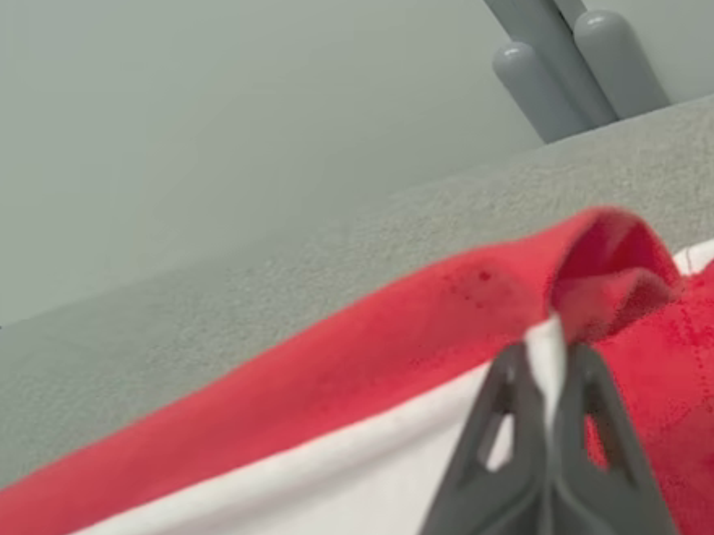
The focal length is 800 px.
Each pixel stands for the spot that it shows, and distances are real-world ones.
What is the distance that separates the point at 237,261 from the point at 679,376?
0.909 ft

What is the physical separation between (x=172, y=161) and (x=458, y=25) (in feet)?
1.157

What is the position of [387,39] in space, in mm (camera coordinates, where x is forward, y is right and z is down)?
(630, 25, -173)

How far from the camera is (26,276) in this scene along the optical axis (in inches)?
44.27

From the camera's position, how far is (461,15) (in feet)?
1.928

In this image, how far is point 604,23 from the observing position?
546 mm

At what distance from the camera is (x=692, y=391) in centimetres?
17.3

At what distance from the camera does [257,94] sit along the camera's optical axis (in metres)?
0.723

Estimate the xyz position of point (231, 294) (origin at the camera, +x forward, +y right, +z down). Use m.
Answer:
(0.391, -0.056, 0.013)

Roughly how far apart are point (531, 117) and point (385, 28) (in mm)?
129

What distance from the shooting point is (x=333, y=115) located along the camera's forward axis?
714 millimetres

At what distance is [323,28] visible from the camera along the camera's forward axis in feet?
2.101

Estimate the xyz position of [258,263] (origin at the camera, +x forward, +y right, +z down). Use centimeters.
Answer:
(40.0, -4.4, -0.1)

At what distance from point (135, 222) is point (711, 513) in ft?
2.807

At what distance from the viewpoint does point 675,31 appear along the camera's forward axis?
536 mm

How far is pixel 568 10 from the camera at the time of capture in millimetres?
555
